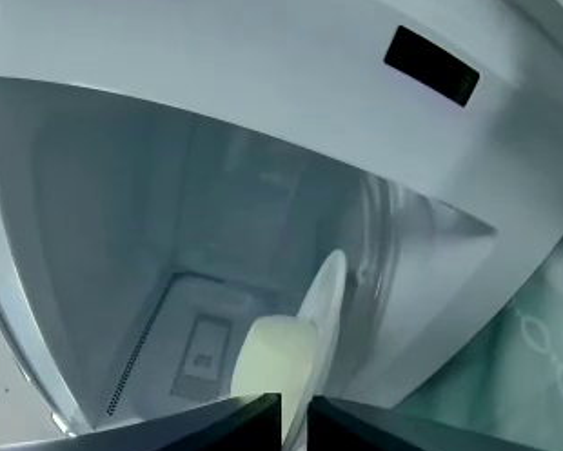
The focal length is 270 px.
Of point (x=344, y=64) and point (x=200, y=150), the one farther from the camera is point (x=200, y=150).
In this image, the depth of point (x=545, y=175) is roughly 77 millimeters.
The real-world distance between point (x=364, y=10) and point (x=266, y=253) is approximately 330 millimeters.
The depth of point (x=364, y=10) is 62 millimeters.
The straight-line distance between point (x=344, y=64) and point (x=545, y=175) is 84 millimeters.
From where the picture was taken, point (x=258, y=211) is about 346 millimeters away.
The camera sees point (x=240, y=35) at a depth of 70 millimeters.
